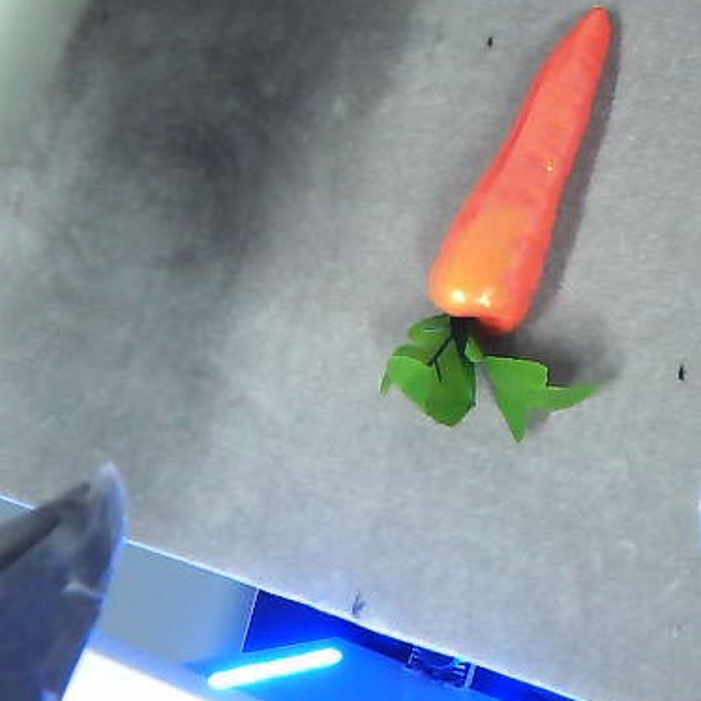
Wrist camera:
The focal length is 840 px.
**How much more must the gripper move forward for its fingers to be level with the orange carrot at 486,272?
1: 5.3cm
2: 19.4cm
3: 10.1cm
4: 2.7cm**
2

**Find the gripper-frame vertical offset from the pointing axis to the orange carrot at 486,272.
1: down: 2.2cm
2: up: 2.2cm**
1

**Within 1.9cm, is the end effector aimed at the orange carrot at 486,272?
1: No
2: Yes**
1

